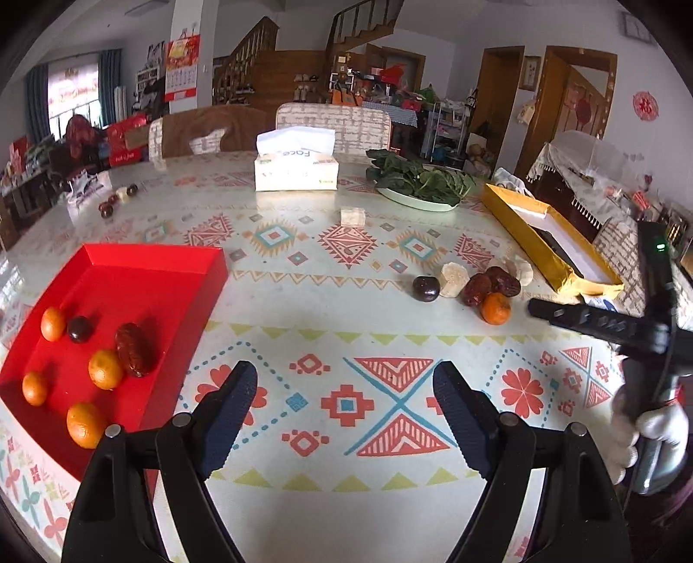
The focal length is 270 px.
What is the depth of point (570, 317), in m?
0.156
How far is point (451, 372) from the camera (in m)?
0.095
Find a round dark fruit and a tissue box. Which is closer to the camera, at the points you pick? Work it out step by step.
Round dark fruit: at (427, 286), depth ≈ 25.1 cm
Tissue box: at (304, 169), depth ≈ 39.9 cm
Comparison: 25.1 < 39.9
Answer: round dark fruit
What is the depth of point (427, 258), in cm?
32.3
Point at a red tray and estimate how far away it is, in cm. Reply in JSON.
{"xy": [167, 290], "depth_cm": 22.9}
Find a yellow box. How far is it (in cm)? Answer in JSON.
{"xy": [559, 274], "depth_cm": 30.1}
